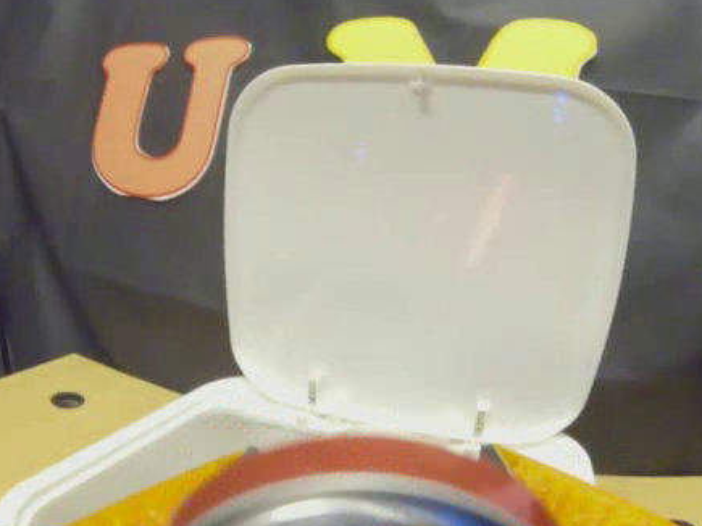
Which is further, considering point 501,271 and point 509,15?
point 509,15

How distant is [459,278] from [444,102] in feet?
0.30

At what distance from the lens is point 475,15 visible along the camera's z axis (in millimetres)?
562

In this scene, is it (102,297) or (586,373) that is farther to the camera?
(102,297)

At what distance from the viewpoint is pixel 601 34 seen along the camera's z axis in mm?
505

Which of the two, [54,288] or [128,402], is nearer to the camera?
[128,402]

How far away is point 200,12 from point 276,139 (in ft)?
2.12

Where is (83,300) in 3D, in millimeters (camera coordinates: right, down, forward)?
(-496, 87, 857)

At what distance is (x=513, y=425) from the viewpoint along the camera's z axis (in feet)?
0.79

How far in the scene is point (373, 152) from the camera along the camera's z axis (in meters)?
0.23

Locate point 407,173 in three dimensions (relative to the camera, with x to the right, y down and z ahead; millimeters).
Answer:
(26, -46, 229)

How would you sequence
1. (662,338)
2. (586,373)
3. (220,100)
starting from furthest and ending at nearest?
(220,100) > (662,338) > (586,373)

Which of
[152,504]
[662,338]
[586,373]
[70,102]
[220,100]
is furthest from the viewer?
[70,102]

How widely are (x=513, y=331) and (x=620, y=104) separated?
17.14 inches

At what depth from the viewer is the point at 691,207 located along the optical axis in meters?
0.48

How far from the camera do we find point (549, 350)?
0.750ft

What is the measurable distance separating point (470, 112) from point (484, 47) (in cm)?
43.2

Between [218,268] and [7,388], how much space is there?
45.6 cm

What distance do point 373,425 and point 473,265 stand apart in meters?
0.12

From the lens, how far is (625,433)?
0.55 metres

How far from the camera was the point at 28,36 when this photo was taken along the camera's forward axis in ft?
2.76

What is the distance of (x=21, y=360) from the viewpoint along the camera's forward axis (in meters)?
0.94

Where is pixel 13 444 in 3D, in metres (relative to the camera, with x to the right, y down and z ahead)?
(-0.465, 0.292, 0.551)
